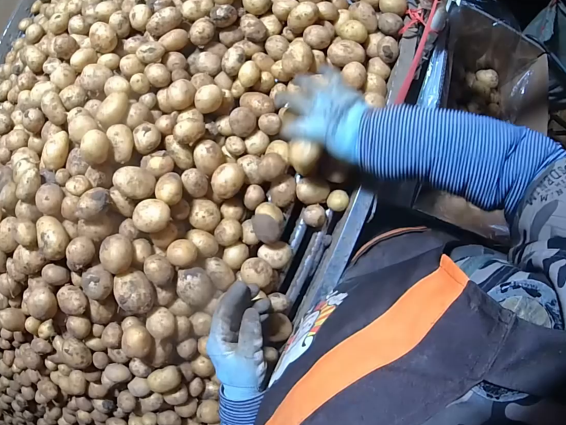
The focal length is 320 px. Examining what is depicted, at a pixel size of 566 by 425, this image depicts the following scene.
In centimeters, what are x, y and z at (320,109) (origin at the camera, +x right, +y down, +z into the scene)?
(4.8, -12.1, 36.3)

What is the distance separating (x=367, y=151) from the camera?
0.357 m

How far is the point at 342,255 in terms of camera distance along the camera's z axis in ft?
1.441

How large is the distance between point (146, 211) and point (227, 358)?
200 mm

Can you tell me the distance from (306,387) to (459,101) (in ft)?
2.147

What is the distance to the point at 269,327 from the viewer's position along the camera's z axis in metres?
0.456

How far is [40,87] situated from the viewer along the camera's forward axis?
14.41 inches

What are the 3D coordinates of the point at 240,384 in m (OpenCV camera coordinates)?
(-0.039, 0.187, 0.306)

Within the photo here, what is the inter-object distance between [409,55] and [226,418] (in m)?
0.558

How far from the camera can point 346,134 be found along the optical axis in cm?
35.5

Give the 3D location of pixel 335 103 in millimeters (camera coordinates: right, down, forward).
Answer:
(66, -126, 354)

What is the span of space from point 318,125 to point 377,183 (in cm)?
13.1

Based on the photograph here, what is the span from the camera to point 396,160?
0.364 m

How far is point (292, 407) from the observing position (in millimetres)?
191

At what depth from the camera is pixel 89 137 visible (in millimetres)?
350

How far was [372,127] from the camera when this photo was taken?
0.358 metres

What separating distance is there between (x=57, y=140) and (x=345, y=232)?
43.8 centimetres
